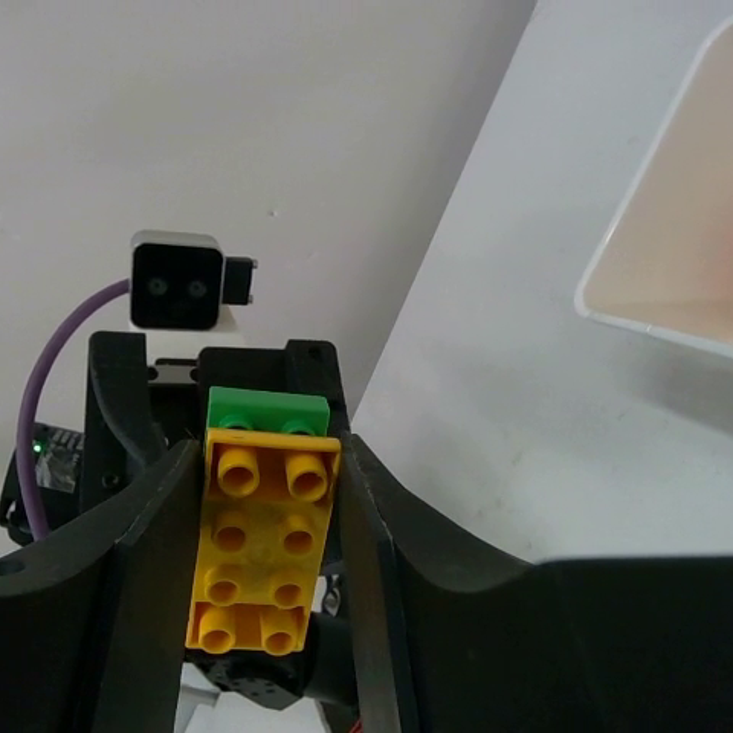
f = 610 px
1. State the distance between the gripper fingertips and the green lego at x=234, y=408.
1.5 cm
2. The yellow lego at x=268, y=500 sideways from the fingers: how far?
0.1 cm to the left
